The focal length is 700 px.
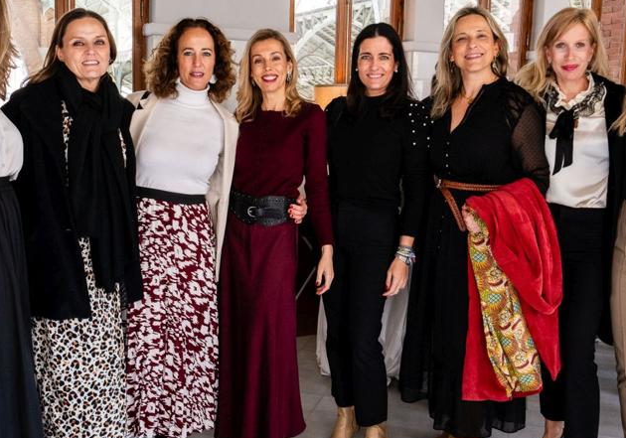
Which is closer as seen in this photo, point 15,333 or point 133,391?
point 15,333

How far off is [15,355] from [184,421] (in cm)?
77

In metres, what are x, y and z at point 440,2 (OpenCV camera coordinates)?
(1.06, -1.81, 5.88)

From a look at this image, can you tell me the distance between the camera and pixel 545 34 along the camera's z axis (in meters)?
2.49

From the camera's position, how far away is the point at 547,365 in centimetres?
245

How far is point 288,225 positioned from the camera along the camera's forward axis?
263 cm

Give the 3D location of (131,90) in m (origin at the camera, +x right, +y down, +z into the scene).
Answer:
(-1.30, -0.91, 4.92)

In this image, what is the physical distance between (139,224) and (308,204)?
63cm

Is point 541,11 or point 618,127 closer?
point 618,127

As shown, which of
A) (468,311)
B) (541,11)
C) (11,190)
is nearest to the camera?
(11,190)

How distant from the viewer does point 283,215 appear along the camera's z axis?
8.55 feet

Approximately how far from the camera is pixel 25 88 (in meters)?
2.21

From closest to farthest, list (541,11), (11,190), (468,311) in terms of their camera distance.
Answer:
1. (11,190)
2. (468,311)
3. (541,11)

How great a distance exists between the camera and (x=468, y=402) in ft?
8.18

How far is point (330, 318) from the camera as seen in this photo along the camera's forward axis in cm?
272

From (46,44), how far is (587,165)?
367 cm

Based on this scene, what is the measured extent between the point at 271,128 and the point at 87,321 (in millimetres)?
940

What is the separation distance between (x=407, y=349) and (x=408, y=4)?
12.8 feet

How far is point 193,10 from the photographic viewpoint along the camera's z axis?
189 inches

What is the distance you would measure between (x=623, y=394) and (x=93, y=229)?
191cm

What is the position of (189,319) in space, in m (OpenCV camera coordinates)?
(-0.46, 0.37, 2.58)

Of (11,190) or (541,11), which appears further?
(541,11)

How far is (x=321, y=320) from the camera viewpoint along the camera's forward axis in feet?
11.6
